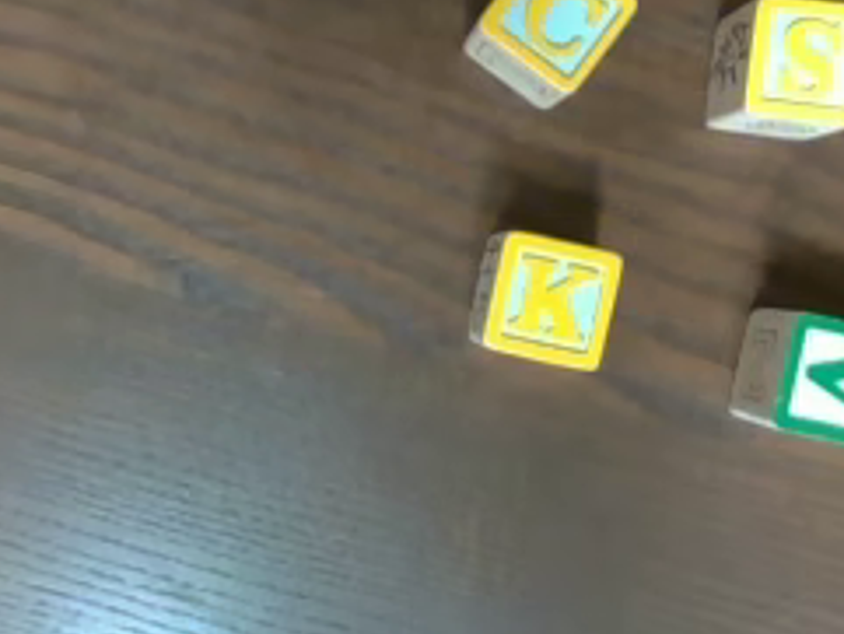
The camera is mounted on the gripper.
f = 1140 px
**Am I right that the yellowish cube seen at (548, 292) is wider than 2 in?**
No.

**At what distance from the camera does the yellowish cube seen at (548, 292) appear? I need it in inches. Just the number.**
11.2

